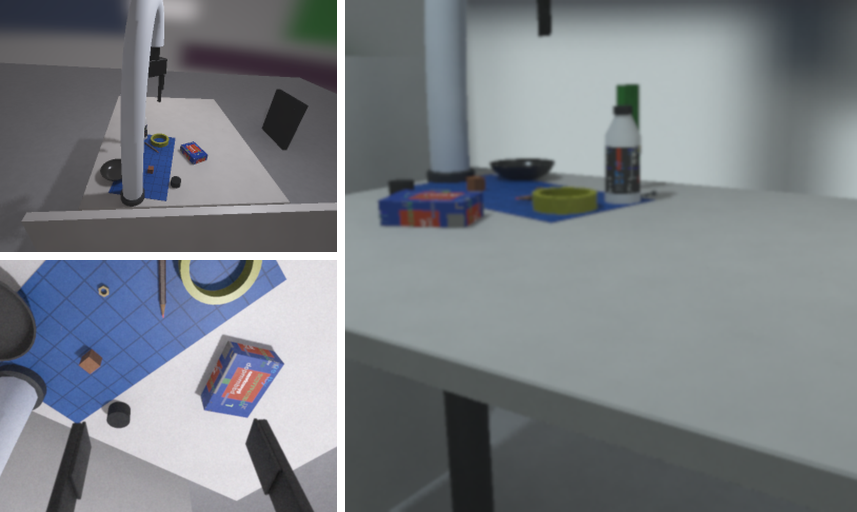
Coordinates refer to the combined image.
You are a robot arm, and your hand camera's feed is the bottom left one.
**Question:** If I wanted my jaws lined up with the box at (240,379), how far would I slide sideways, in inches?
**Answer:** 5.2 right

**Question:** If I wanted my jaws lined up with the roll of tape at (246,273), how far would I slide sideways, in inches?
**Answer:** 4.5 right

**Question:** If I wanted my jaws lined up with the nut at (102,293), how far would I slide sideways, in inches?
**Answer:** 2.7 left

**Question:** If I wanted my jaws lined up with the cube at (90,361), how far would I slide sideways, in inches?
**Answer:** 3.7 left

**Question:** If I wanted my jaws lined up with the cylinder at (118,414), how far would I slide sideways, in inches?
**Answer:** 2.4 left

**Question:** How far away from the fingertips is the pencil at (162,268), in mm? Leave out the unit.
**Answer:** 242

